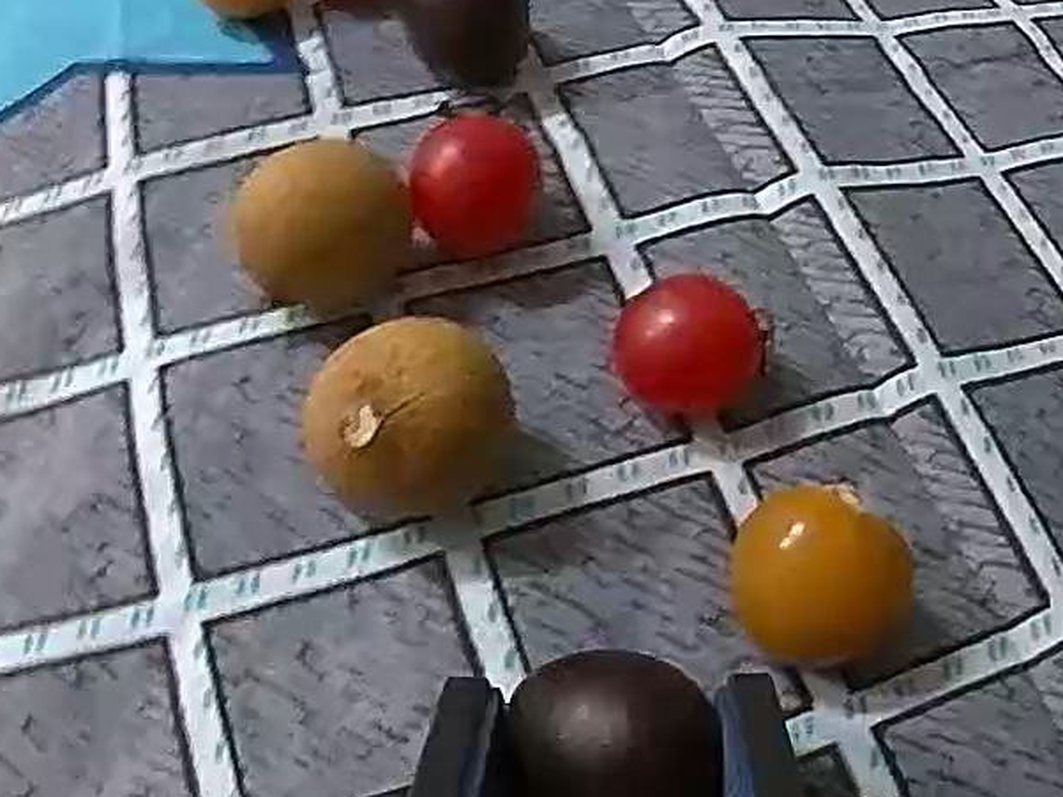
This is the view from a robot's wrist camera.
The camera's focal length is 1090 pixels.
Input: Suppose a gust pushed the small round orange tomato near (x=820, y=573) rightward in the camera's view. Would that bring it nearer to the dark purple fruit near (x=613, y=739) side to side?
Output: no
Input: Which piece, left or right, would the small round orange tomato near (x=820, y=573) land in if the picture were sliced top to bottom at a point between the dark purple fruit near (x=613, y=739) and the small round orange tomato near (x=820, y=573)?
Output: right
Input: With a gradient filter shading the upper part of the frame, which of the dark purple fruit near (x=613, y=739) or the small round orange tomato near (x=820, y=573) receives heavier shading?
Output: the small round orange tomato
